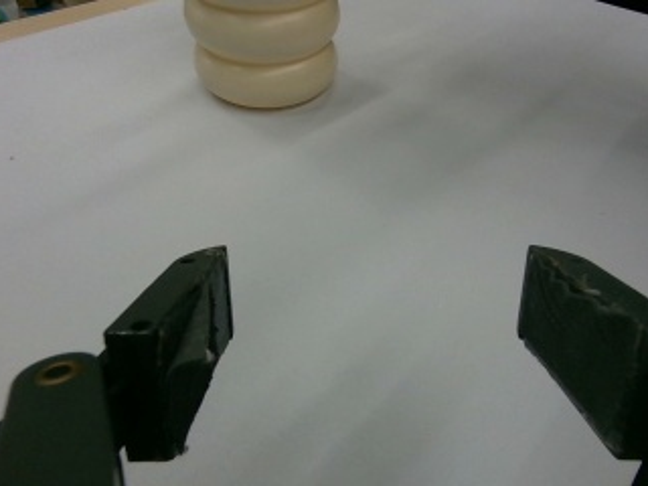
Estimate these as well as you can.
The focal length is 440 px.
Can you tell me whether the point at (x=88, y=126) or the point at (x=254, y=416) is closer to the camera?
point at (x=254, y=416)
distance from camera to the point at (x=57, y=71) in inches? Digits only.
13.3
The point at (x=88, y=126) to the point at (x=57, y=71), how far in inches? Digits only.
3.4
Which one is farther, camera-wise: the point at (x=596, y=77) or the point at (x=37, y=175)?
point at (x=596, y=77)
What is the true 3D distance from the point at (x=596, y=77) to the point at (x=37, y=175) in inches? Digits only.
16.7
